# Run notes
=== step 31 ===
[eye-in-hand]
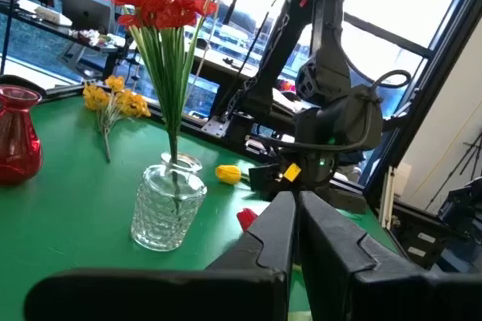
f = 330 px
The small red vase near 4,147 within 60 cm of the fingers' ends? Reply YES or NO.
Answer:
YES
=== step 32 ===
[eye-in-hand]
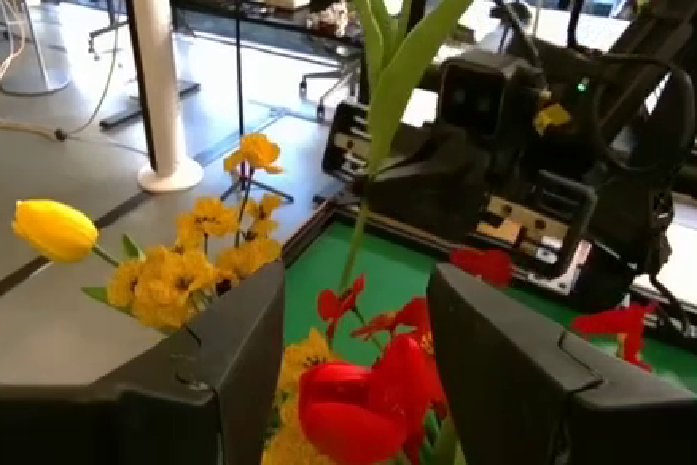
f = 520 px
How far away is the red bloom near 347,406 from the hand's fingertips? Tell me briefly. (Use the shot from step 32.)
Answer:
About 7.0 cm from the red bloom near 347,406.
